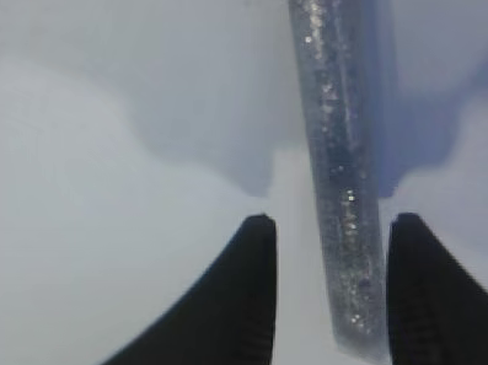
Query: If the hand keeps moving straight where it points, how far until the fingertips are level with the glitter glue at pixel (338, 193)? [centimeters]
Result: 1.4
